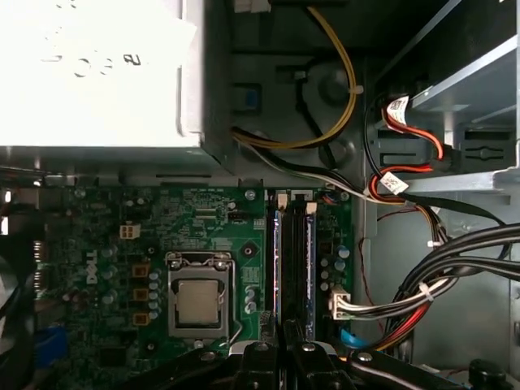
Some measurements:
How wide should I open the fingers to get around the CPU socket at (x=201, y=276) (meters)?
0.047m.
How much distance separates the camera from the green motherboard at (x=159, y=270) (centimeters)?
24.7cm.
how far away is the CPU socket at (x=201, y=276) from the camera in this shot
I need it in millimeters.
244mm.
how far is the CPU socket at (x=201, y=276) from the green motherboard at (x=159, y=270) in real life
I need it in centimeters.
3.3cm.
